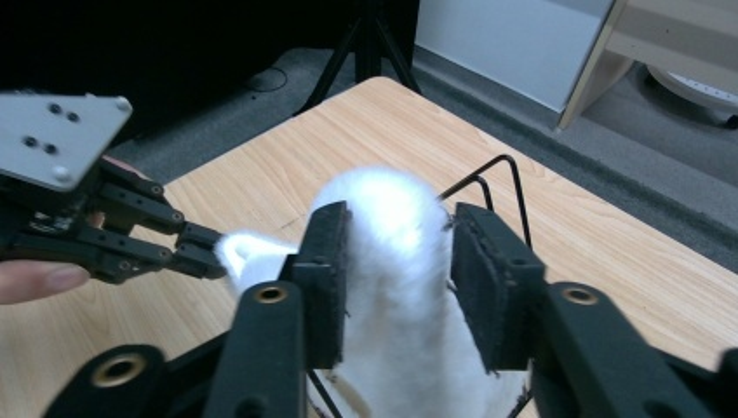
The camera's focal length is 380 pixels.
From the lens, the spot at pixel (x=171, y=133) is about 56.3 inches away.
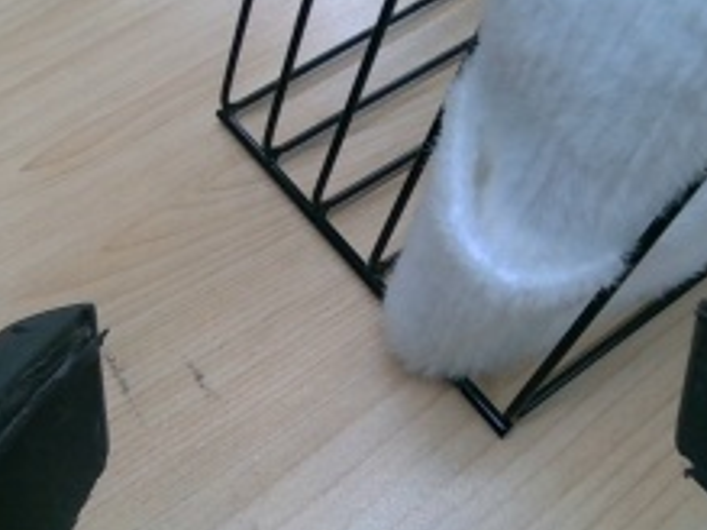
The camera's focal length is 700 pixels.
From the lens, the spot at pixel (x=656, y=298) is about 8.6 inches away.
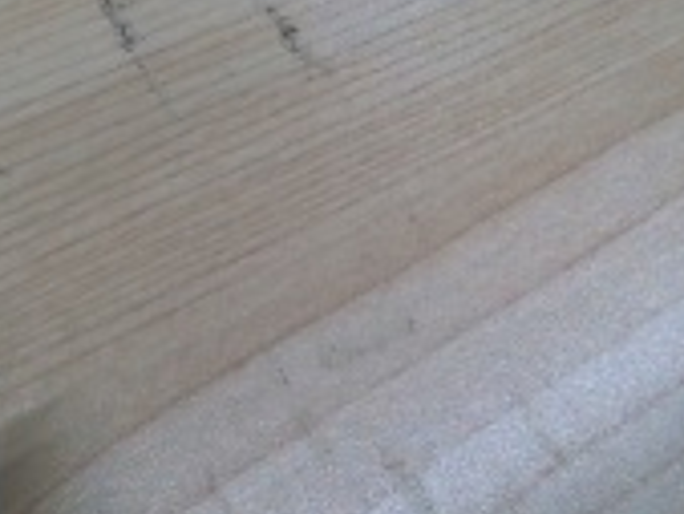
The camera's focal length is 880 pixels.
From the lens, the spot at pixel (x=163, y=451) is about 3.9 inches away.
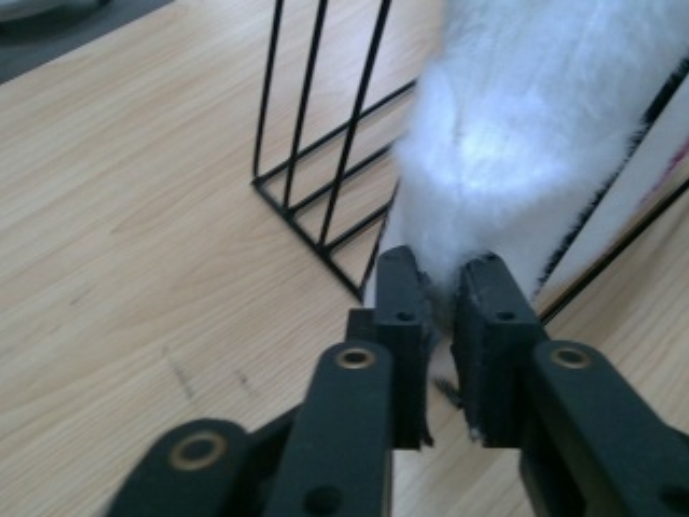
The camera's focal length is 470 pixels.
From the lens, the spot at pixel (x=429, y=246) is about 4.3 inches away.
